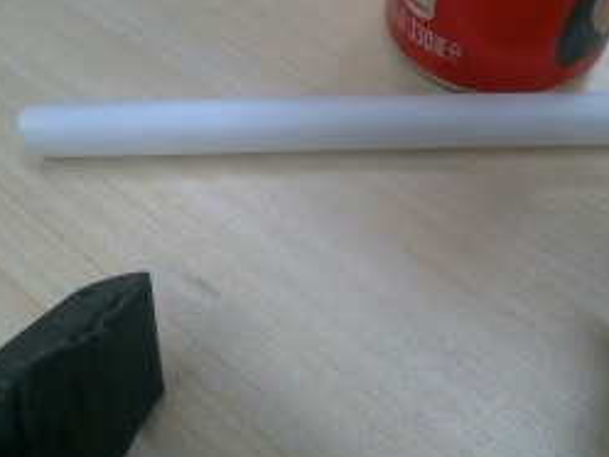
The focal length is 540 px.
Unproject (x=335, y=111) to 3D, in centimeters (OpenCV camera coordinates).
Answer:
(0.7, -2.7, 12.4)

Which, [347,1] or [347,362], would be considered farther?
[347,1]

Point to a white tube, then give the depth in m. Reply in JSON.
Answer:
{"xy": [443, 121], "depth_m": 0.121}

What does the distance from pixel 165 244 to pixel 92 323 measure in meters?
0.05

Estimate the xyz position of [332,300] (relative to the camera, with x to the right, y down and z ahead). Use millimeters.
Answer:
(6, 15, 108)

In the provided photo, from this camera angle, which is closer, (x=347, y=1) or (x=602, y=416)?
(x=602, y=416)

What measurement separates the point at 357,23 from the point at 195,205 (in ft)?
0.23

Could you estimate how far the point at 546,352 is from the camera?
99 millimetres

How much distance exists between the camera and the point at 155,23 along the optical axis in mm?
153

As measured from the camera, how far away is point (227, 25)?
15.1 centimetres

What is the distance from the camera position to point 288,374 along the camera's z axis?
0.10 m

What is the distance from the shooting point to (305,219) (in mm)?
118

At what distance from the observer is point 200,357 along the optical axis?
0.343 feet

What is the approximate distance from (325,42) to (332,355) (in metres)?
0.09

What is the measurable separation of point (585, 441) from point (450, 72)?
0.284ft

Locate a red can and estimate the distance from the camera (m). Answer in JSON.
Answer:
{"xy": [509, 20], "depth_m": 0.112}

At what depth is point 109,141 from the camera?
0.416ft

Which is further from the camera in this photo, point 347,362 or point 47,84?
point 47,84

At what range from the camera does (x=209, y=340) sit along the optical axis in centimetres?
10.6
